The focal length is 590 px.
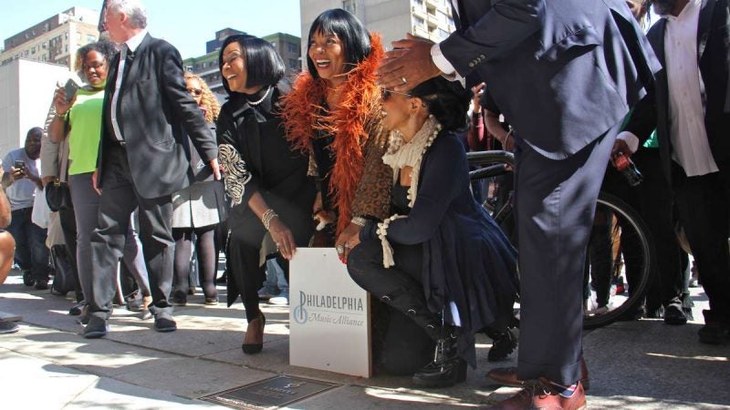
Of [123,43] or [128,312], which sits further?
[128,312]

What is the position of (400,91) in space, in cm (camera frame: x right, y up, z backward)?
(13, 43, -223)

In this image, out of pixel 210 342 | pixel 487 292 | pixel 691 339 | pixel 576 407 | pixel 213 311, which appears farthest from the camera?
pixel 213 311

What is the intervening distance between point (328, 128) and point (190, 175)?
5.33 feet

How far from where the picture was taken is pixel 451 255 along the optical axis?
2402 millimetres

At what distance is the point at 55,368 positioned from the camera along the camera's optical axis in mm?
2930

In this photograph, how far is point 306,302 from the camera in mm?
2842

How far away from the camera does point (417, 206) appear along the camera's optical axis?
2.32 meters

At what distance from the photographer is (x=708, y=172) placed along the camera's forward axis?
289cm

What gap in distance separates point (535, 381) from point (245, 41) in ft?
7.89

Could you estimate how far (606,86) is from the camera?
6.05ft

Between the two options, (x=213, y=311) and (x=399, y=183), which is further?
(x=213, y=311)

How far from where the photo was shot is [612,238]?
3.39 metres

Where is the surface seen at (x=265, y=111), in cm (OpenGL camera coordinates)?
(-55, 52, -327)

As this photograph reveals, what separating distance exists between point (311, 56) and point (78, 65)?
8.93 ft

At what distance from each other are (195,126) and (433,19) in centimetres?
6851

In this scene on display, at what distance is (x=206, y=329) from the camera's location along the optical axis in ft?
13.0

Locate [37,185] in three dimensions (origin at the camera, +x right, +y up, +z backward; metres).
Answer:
(-4.08, 0.24, -7.34)

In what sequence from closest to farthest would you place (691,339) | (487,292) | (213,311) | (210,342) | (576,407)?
(576,407)
(487,292)
(691,339)
(210,342)
(213,311)

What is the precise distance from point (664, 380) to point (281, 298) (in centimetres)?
367

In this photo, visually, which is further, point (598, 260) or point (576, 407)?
point (598, 260)

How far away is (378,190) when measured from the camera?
2561mm

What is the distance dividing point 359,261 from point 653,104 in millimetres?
1842
